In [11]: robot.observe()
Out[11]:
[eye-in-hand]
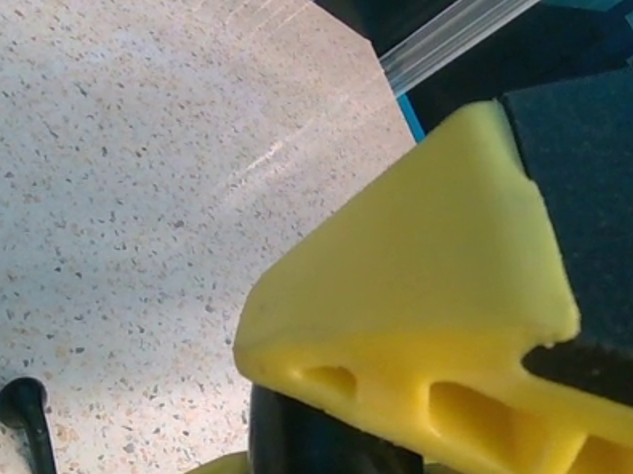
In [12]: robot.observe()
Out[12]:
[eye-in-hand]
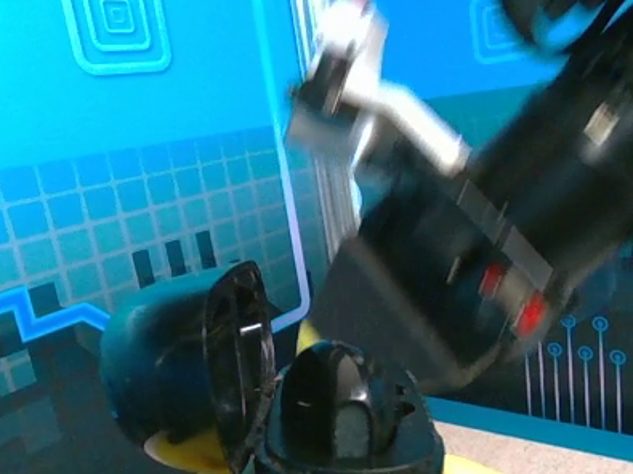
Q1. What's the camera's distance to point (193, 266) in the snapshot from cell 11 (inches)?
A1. 11.6

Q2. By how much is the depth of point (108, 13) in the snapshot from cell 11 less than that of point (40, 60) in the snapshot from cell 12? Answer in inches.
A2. 10.1

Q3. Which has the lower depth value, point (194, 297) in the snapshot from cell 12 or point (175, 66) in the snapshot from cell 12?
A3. point (194, 297) in the snapshot from cell 12

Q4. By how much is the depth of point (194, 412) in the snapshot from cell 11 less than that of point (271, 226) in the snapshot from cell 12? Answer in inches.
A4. 22.2

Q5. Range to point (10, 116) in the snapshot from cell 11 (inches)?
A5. 10.0

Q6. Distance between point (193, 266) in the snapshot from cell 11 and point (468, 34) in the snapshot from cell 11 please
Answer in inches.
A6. 21.1

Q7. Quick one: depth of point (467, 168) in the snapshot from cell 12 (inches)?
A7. 8.0

